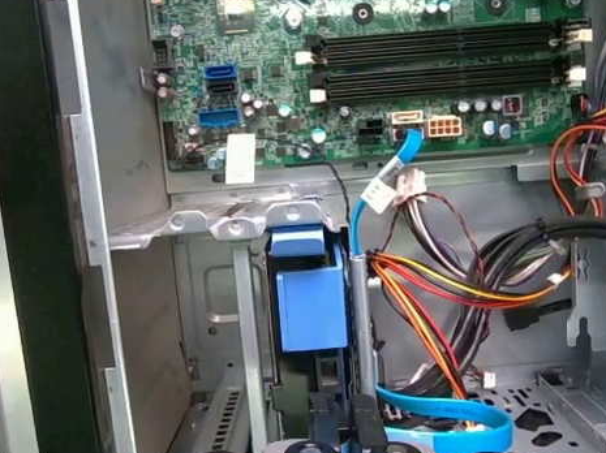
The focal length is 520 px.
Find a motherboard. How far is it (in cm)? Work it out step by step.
Position in the image: (326, 29)
Edges: (149, 36), (582, 8)
Apparent size = √((582 - 149)² + (36 - 8)²) = 434 px
Real size ≈ 24.7 cm
Distance = focal length · real size / apparent size = 520 · 24.7 / 434 = 29.6 cm
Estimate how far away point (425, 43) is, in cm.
28.8
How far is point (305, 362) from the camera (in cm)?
17.3
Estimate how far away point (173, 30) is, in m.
0.289
